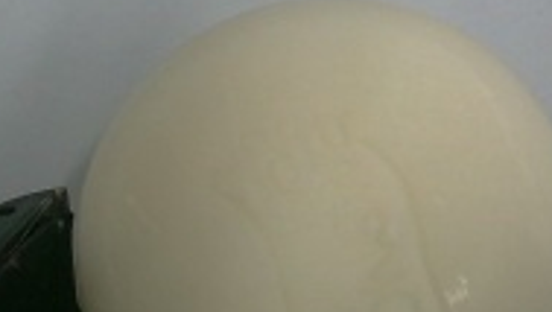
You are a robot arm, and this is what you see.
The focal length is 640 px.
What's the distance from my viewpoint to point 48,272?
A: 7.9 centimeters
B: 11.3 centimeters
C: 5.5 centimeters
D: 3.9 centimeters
A: 7.9 centimeters
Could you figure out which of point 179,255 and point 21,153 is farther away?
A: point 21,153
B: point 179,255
A: point 21,153
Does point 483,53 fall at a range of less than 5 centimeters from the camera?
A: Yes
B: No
B: No
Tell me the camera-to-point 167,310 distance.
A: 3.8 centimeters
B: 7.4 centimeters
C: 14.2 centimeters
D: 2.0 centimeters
B: 7.4 centimeters
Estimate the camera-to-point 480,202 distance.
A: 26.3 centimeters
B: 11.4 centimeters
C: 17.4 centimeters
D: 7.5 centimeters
D: 7.5 centimeters
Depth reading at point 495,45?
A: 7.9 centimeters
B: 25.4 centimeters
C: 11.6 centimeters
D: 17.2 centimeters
C: 11.6 centimeters
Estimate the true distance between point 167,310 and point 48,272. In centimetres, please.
1.8 centimeters
